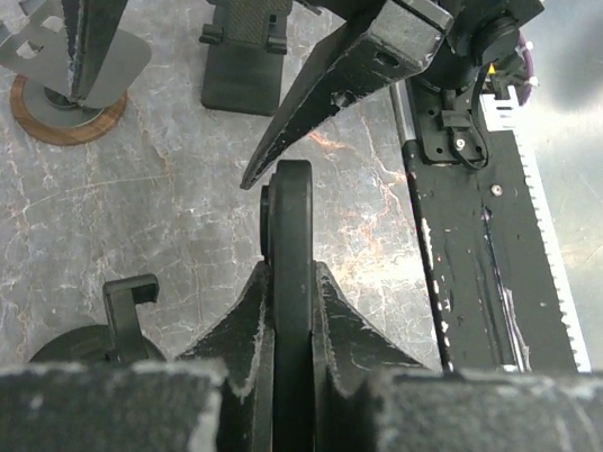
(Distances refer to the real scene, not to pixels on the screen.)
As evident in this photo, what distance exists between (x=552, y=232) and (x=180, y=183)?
0.341m

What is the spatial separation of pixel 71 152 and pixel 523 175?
0.410m

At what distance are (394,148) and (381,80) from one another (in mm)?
303

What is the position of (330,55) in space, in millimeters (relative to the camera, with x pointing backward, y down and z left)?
(-172, -61, -10)

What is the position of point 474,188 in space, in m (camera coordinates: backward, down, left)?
(-0.451, -0.035, -0.161)

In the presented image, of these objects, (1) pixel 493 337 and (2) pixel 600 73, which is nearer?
(1) pixel 493 337

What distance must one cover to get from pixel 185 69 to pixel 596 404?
458 millimetres

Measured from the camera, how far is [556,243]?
0.447m

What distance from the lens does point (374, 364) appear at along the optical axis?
7.4 centimetres

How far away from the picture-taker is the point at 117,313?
7.98 inches

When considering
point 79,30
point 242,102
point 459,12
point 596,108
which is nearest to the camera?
point 79,30

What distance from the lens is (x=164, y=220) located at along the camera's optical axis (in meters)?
0.402

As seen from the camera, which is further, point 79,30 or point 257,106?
point 257,106

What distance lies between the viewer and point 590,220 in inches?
18.05

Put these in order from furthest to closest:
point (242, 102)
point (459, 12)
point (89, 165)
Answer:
point (242, 102), point (89, 165), point (459, 12)

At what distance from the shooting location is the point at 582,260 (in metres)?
0.446

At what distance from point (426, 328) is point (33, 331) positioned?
30.8cm

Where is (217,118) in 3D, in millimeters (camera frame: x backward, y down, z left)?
(-435, -97, 75)

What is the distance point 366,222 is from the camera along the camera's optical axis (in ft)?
1.405

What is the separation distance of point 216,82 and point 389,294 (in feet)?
0.794

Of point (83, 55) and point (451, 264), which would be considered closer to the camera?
point (83, 55)

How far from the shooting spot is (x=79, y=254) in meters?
0.384

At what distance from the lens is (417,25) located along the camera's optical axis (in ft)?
0.453
